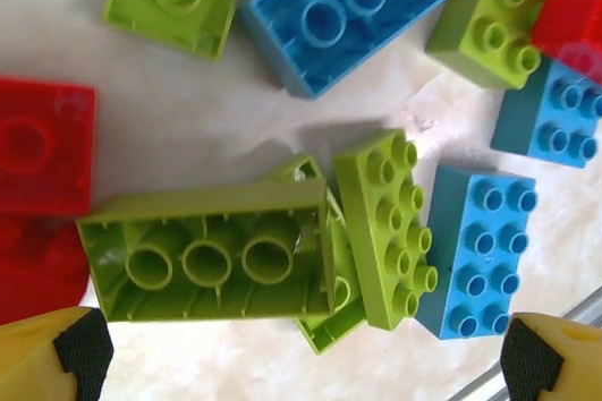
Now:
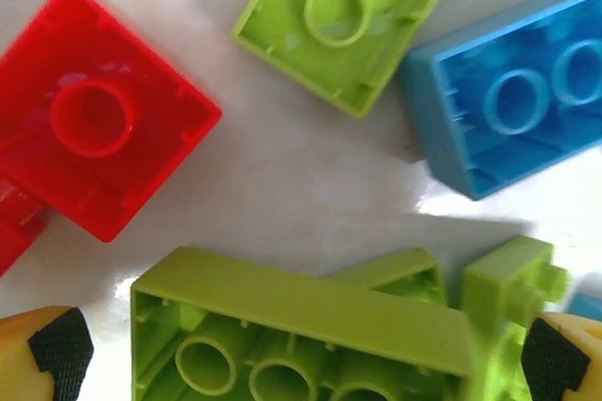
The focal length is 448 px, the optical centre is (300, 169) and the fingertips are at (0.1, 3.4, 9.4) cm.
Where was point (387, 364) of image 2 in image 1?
[273, 221]
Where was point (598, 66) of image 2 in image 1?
out of view
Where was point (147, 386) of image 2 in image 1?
[113, 299]
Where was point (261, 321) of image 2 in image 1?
[175, 215]
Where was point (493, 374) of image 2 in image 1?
[375, 231]
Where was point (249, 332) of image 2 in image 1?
[180, 235]
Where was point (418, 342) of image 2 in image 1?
[286, 197]
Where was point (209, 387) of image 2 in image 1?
[156, 283]
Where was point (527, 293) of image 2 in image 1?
[380, 161]
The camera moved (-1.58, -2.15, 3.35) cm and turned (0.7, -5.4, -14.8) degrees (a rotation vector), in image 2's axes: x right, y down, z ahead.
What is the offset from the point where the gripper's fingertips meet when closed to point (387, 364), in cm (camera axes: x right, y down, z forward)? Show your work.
Same point in image 1: (273, 221)
Lens distortion: small
With the camera's turn undone = (273, 221) rotated by (-0.7, 5.4, 14.8) degrees = (302, 223)
Shift in y = 223 - 364 = -141 px
Pixels from centre = 223 - 169 = 54 px
Depth = (focal length * move down - pixels from centre * move ahead) / shift = (448 * (-2.15) - 54 * 3.35) / (-141) = (-963.2 - 180.9) / (-141) = -1144.1 / (-141) = 8.1 cm
Right of the camera = (x - centre x) * depth / focal length = (387 - 300) * 8.1 / 448 = 1.6 cm
Down from the camera = (y - centre y) * depth / focal length = (364 - 169) * 8.1 / 448 = 3.5 cm
Offset = (right, down, depth) - fingertips = (1.6, 3.5, 8.1) - (0.1, 3.4, 9.4) = (1.5, 0.1, -1.3) cm
Between the fingers? yes
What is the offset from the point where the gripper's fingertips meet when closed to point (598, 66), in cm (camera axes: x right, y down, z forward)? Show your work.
Same point in image 1: out of view, so can't triangulate
Estimated depth ~ 9.2 cm
Right of the camera = (x - centre x) * depth / focal length = (598 - 300) * 9.2 / 448 = 6.1 cm
Down from the camera = (y - centre y) * depth / focal length = (66 - 169) * 9.2 / 448 = -2.1 cm
Offset = (right, down, depth) - fingertips = (6.1, -2.1, 9.2) - (0.1, 3.4, 9.4) = (6.0, -5.5, -0.2) cm
Between the fingers? no
